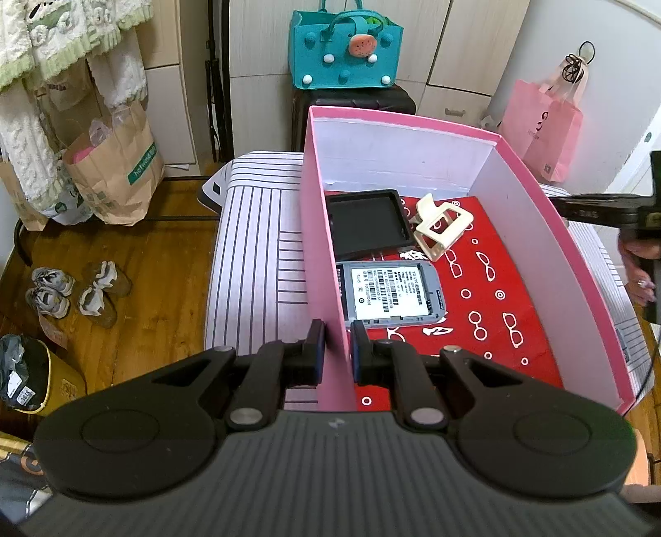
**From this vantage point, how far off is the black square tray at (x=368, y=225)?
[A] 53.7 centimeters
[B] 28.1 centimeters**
B

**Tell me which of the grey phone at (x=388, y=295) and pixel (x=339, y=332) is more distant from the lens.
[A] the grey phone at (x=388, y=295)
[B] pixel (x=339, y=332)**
A

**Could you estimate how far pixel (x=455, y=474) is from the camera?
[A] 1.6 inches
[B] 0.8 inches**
A

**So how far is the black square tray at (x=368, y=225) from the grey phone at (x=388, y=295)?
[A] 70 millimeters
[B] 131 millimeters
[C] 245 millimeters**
A

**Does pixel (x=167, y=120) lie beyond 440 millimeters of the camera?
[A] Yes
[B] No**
A

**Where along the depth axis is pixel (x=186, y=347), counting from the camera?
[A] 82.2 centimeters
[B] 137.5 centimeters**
A

